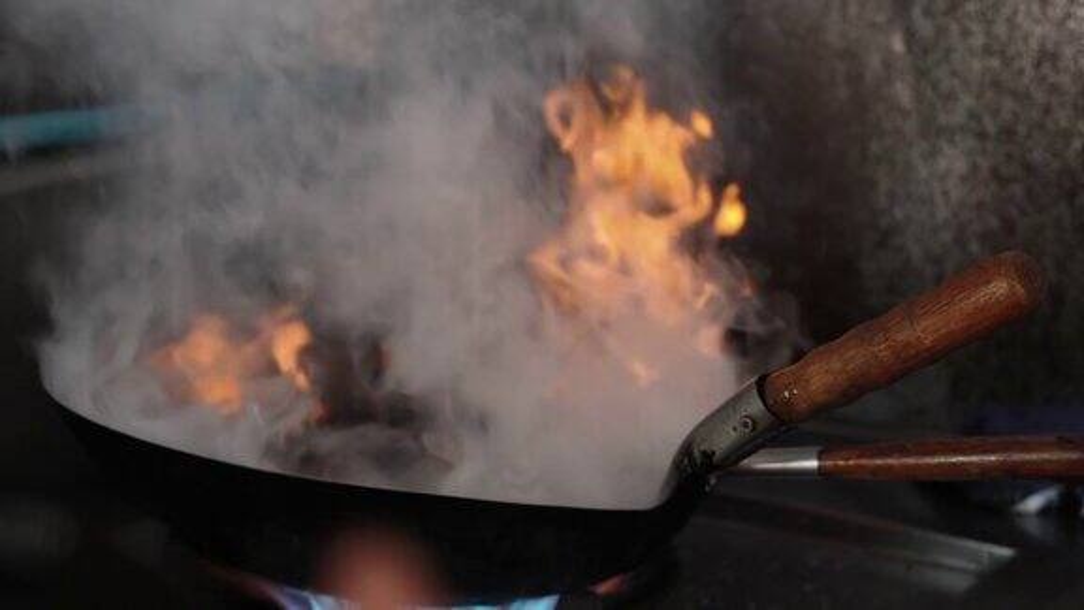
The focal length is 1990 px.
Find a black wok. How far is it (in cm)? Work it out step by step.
Pixel: (541, 531)
Endpoints: (194, 546), (1037, 298)
Apparent size = √((1037 - 194)² + (546 - 298)²) = 879 px
True size ≈ 41.7 cm
Depth = focal length · true size / apparent size = 1990 · 41.7 / 879 = 94.4 cm
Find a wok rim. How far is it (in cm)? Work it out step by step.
Pixel: (349, 484)
Endpoints: (44, 388), (659, 507)
Apparent size = √((659 - 44)² + (507 - 388)²) = 626 px
True size ≈ 29.0 cm
Depth = focal length · true size / apparent size = 1990 · 29.0 / 626 = 92.2 cm
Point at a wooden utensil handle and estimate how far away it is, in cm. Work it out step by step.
Pixel: (906, 337)
Endpoints: (768, 407), (1039, 272)
Apparent size = √((1039 - 768)² + (407 - 272)²) = 303 px
True size ≈ 13.7 cm
Depth = focal length · true size / apparent size = 1990 · 13.7 / 303 = 90.0 cm
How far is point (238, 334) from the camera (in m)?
1.18
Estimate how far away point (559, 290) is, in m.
1.24
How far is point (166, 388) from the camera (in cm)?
109.4
